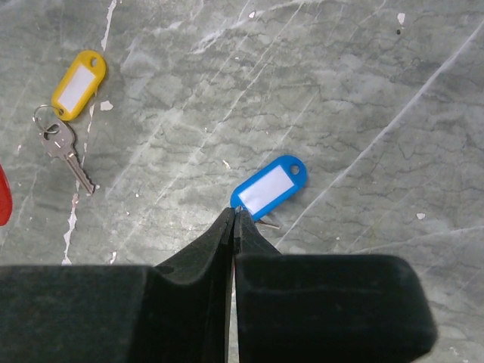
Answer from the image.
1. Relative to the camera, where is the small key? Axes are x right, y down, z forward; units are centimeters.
[-12.6, -2.3, 19.5]
